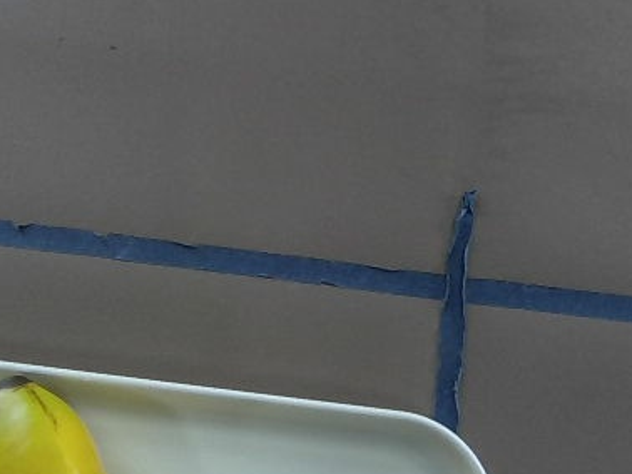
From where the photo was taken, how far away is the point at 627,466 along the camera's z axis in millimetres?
277

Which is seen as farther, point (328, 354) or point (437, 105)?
point (437, 105)

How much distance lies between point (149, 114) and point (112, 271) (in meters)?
0.06

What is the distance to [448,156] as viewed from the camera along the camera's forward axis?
30.6 centimetres

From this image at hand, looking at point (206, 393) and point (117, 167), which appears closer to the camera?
point (206, 393)

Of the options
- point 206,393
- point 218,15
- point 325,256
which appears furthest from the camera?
point 218,15

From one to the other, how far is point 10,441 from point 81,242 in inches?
3.16

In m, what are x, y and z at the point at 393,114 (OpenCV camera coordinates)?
(0.031, -0.048, 0.310)

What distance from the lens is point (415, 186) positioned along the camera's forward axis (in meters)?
0.30

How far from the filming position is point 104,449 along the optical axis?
27.1 centimetres

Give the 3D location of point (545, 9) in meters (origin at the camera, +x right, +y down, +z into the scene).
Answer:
(0.094, -0.094, 0.325)

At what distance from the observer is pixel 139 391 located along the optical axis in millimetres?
271

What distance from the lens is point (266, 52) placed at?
1.034 ft

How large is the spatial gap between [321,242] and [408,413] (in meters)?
0.07

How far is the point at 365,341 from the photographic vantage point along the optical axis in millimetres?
285

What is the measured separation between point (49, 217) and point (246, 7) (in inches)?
4.58

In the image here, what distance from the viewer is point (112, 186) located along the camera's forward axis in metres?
0.30

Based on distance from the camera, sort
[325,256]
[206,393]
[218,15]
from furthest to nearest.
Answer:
[218,15] > [325,256] > [206,393]

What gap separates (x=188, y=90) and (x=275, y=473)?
15.1cm

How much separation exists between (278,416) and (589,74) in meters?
0.18

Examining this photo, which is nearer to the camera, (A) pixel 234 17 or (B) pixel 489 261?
(B) pixel 489 261

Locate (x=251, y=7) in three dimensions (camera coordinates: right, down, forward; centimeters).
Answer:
(-2.6, -9.4, 32.0)

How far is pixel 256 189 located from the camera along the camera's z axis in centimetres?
29.9
